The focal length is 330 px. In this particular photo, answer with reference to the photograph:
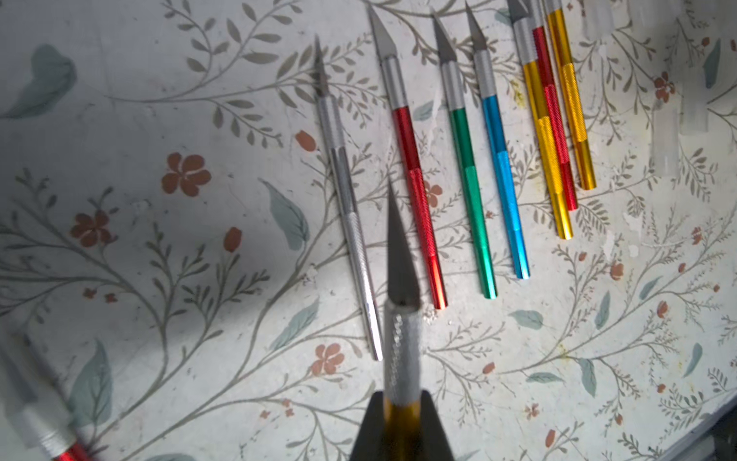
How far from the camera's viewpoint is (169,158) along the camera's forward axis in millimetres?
132

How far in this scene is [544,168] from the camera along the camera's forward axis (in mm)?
174

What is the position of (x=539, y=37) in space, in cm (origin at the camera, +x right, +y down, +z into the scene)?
(8.9, -9.3, 15.9)

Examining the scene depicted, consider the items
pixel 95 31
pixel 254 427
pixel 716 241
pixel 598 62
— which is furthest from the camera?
pixel 716 241

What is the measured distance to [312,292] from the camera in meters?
0.152

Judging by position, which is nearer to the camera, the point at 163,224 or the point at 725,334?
the point at 163,224

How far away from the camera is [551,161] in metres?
0.171

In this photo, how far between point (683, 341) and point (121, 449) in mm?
342

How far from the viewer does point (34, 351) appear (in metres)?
0.130

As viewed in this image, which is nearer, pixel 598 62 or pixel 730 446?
pixel 598 62

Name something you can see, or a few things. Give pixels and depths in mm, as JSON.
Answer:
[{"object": "gold-handled carving knife", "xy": [402, 349], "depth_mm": 65}]

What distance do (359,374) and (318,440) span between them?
34 mm

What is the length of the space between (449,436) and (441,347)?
0.049m

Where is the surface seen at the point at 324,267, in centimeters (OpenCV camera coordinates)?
(-1.9, 1.5, 15.2)

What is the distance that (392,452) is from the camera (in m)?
0.075

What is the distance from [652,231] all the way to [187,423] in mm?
282

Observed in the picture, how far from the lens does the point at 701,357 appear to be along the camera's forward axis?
23.4 centimetres

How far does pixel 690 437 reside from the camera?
242mm
